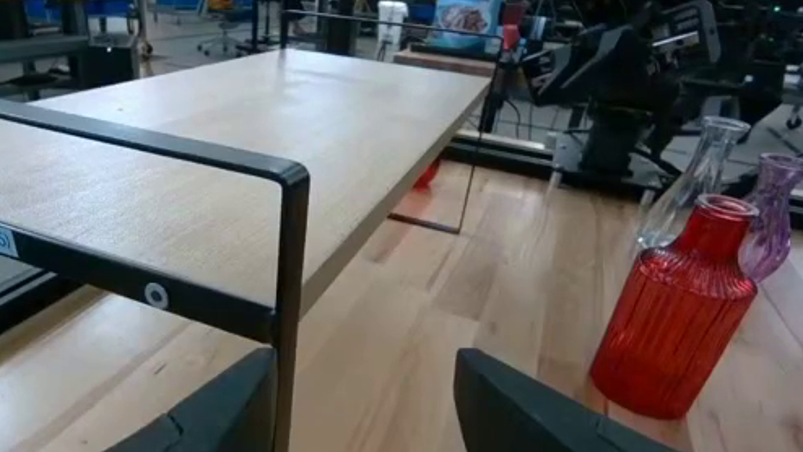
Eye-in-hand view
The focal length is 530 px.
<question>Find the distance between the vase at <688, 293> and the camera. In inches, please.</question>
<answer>~11.0 inches.</answer>
